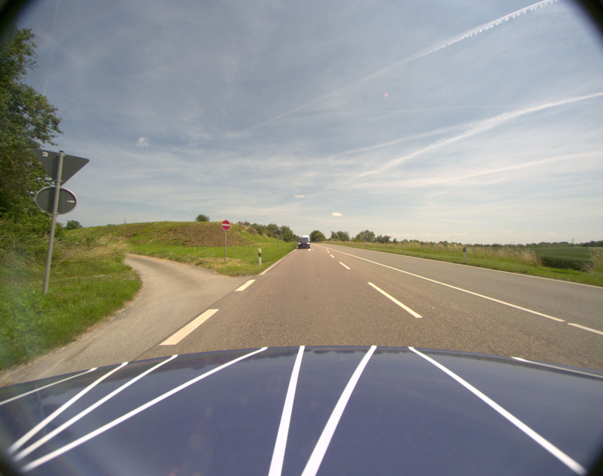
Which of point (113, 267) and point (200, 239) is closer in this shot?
point (113, 267)

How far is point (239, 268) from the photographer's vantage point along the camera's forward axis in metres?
11.7

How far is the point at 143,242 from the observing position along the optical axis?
24.3 meters

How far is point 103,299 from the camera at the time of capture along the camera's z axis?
5310 millimetres

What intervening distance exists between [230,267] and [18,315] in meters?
8.50

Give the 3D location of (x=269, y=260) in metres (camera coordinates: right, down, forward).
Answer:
(-2.33, 1.39, 14.67)

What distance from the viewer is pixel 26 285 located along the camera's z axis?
6.70m

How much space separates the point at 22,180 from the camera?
33.0ft

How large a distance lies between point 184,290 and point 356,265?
8881 millimetres

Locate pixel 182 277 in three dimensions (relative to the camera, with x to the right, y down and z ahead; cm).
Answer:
(-550, 170, 968)

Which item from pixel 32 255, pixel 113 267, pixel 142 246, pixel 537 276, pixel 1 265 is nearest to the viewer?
pixel 1 265

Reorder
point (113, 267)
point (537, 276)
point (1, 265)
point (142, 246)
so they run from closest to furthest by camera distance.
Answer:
point (1, 265)
point (537, 276)
point (113, 267)
point (142, 246)

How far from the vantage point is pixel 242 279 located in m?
9.58

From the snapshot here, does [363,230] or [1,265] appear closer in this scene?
[1,265]

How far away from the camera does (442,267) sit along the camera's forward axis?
10909 millimetres

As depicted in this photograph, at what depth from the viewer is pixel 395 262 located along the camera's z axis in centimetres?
1329

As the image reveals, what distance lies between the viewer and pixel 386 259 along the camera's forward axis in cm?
1517

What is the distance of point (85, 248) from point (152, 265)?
10.4ft

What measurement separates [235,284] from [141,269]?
283 inches

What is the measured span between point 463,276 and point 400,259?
6.24 meters

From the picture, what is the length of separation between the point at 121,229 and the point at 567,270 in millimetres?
47978

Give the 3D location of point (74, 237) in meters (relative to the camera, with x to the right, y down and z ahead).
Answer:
(-13.28, -0.19, 12.30)
